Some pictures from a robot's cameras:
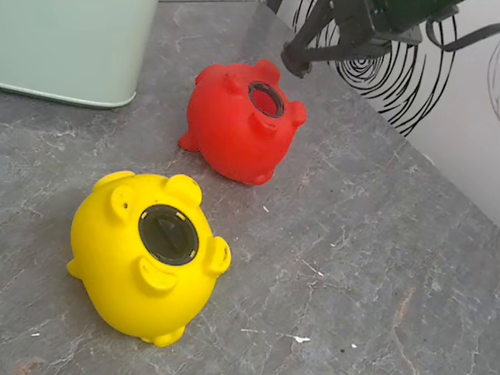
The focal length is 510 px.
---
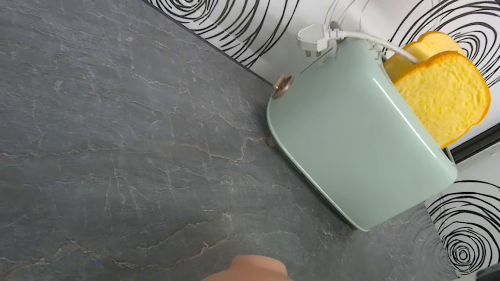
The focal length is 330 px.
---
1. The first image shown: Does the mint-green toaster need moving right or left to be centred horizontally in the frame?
Right
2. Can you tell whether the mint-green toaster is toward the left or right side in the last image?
Right
